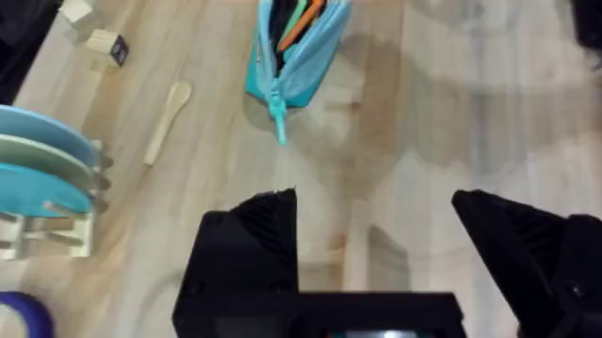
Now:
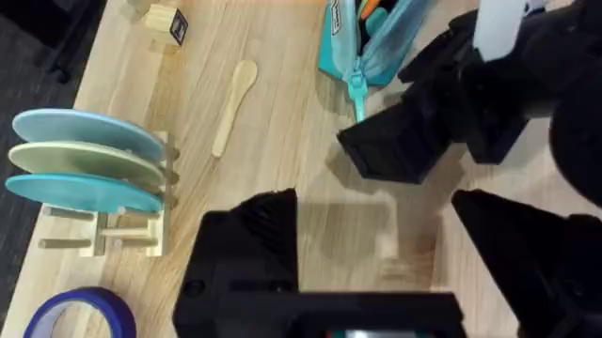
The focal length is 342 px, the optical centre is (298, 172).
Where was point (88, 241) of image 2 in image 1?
[8, 243]
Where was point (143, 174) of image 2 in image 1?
[75, 175]
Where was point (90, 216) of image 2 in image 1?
[14, 218]
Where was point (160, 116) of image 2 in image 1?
[96, 128]
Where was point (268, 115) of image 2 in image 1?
[200, 129]
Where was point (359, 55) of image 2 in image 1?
[276, 78]
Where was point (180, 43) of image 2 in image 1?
[120, 65]
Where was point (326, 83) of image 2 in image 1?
[253, 103]
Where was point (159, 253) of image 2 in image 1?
[85, 255]
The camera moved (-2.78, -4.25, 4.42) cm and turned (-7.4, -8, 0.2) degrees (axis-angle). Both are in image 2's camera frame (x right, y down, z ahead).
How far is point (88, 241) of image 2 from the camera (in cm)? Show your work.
Match in image 1: (8, 243)
Lens distortion: small
Corrected for the turn = (8, 243) rotated by (7.4, 8, -0.2) degrees = (86, 194)
Parallax in y = 194 − 241 = -47 px
Pixels from centre = 194 − 172 = 22 px
Depth = (focal length × move down − pixels from centre × move ahead) ÷ parallax = (342 × (-4.25) − 22 × 4.42) ÷ (-47) = (-1453.5 − 97.24) ÷ (-47) = -1550.74 ÷ (-47) = 33.0 cm
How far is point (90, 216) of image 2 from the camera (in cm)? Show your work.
Match in image 1: (14, 218)
Lens distortion: small
Corrected for the turn = (14, 218) rotated by (7.4, 8, -0.2) degrees = (89, 172)
Parallax in y = 172 − 216 = -44 px
Pixels from centre = 172 − 172 = 0 px
Depth = (focal length × move down − pixels from centre × move ahead) ÷ parallax = (342 × (-4.25) − 0 × 4.42) ÷ (-44) = (-1453.5 − 0) ÷ (-44) = -1453.5 ÷ (-44) = 33.0 cm
